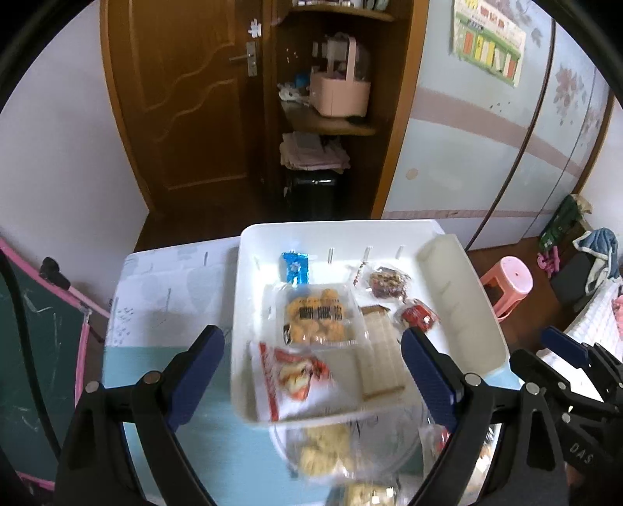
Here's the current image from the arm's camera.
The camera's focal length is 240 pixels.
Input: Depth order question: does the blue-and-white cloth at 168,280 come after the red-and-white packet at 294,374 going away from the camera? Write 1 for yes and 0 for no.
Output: 1
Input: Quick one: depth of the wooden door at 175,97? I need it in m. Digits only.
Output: 0.868
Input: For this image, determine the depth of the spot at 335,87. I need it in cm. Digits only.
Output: 63.9
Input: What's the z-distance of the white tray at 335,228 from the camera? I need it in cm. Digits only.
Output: 32.9
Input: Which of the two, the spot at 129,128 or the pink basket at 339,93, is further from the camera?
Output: spot at 129,128
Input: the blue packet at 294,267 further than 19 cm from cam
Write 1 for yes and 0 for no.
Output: 1
